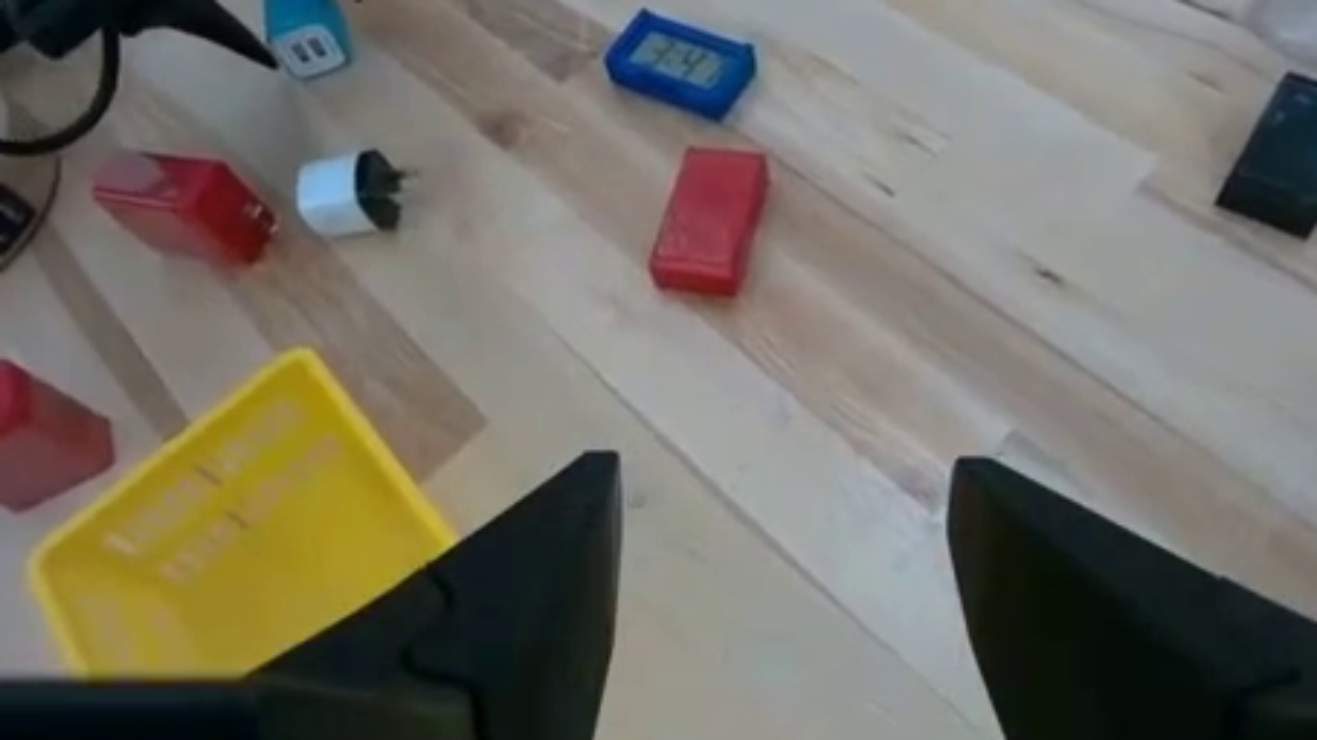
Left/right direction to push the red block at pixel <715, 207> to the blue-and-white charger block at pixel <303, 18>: left.
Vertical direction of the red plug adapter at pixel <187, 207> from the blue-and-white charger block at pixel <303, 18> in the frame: down
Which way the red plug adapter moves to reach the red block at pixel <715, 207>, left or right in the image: right.
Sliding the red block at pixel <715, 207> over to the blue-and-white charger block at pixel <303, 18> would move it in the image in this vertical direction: up.
